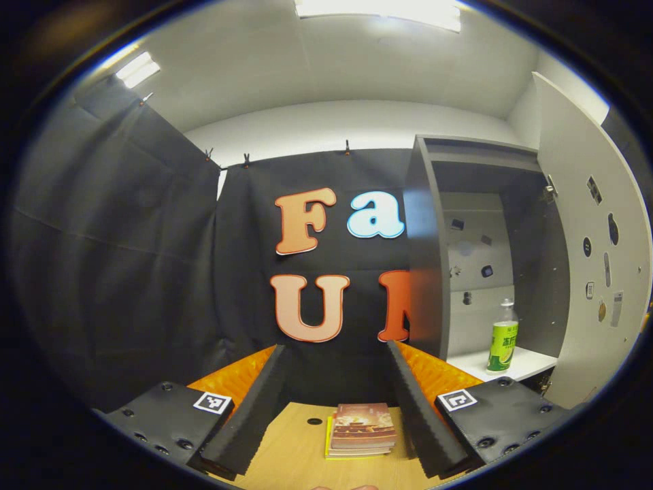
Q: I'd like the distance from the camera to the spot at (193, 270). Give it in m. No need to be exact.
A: About 0.78 metres.
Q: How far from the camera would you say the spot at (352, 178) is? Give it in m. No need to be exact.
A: I'd estimate 0.95 metres.
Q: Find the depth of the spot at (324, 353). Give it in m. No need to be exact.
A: Looks like 0.77 metres.
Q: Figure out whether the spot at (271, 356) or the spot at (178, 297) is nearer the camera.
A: The spot at (271, 356), I think.
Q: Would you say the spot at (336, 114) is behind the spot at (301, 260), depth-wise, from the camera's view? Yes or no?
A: Yes.
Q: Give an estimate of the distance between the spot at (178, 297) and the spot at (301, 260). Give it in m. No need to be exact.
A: Roughly 0.53 metres in a straight line.
